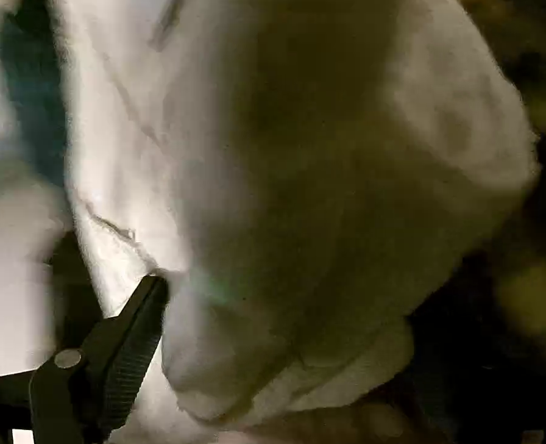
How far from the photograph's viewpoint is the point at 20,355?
63.20 inches

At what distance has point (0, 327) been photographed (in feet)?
5.447

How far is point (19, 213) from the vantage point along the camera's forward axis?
2214 millimetres

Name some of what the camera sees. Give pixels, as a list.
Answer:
- pants [290,148]

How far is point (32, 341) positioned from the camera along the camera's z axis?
1.700 m
